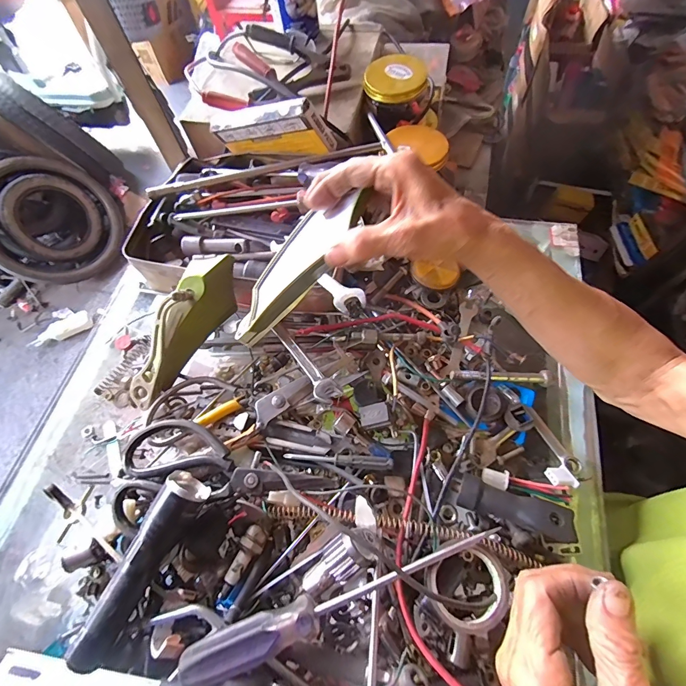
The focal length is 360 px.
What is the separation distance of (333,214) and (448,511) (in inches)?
10.66

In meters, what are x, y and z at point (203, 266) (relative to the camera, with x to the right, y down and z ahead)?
(-0.137, -0.075, 0.355)

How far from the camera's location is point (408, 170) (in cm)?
25.0

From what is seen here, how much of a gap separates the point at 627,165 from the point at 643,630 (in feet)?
5.169

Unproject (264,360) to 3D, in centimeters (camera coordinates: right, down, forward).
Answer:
(-8.3, 1.8, 38.2)

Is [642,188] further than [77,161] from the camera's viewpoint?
No

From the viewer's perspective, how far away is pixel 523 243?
0.883 feet

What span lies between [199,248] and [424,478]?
338mm

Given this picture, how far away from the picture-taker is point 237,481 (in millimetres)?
306

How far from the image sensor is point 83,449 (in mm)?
357

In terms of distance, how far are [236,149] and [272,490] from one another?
420 millimetres

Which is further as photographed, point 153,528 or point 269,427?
point 269,427

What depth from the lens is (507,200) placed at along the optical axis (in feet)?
4.787

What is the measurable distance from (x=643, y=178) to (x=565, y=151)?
1.510 ft

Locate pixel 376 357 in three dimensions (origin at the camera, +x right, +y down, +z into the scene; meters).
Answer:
(0.035, 0.015, 0.376)

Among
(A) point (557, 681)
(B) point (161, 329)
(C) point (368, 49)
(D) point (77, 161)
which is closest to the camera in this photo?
(A) point (557, 681)

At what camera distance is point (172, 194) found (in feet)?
1.411

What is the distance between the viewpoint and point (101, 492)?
1.108 ft

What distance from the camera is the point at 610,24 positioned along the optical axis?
4.855ft

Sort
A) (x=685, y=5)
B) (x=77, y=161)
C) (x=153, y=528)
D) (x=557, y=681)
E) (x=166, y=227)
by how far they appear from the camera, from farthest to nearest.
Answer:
(x=77, y=161) → (x=685, y=5) → (x=166, y=227) → (x=153, y=528) → (x=557, y=681)

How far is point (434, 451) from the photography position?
33.0 cm

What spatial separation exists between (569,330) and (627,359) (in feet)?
0.180

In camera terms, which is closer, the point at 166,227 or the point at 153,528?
the point at 153,528
